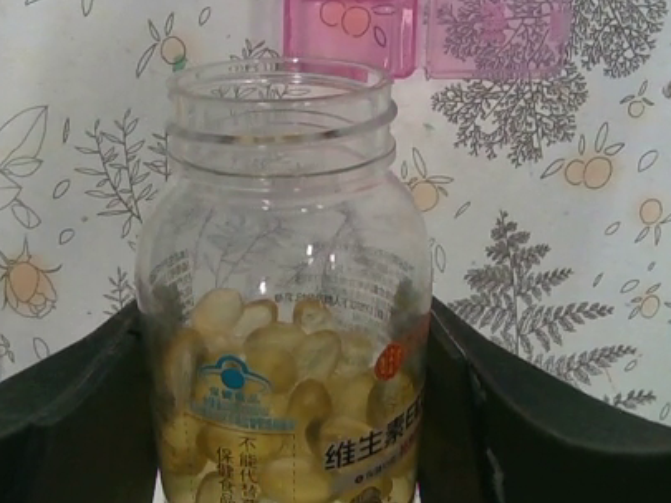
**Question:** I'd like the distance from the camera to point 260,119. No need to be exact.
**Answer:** Approximately 9 cm.

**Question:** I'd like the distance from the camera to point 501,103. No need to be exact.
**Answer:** About 21 cm.

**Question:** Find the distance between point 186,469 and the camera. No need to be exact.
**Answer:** It's roughly 11 cm from the lens.

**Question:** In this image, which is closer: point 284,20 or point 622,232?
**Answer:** Point 284,20 is in front.

